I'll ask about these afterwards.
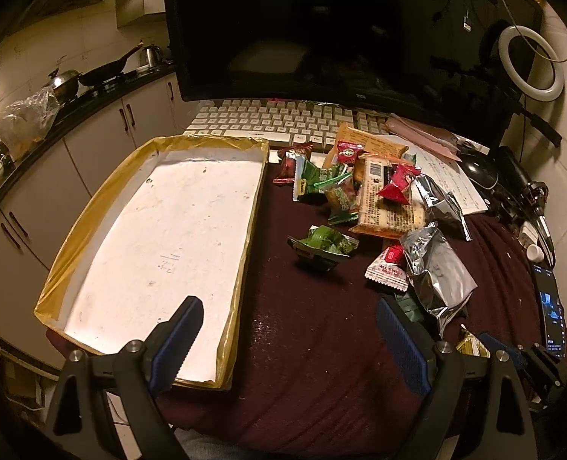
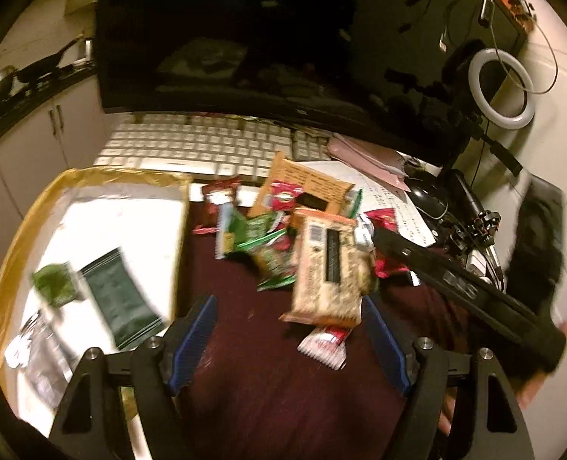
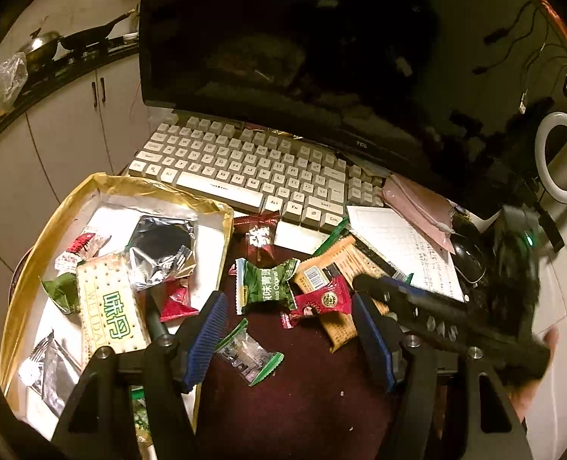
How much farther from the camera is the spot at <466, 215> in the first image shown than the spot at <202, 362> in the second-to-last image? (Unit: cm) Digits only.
10.6
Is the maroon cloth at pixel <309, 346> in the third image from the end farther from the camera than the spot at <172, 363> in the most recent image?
yes
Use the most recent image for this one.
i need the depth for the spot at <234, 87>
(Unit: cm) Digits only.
26.6
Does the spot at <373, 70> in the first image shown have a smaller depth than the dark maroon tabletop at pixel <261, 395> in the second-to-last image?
no
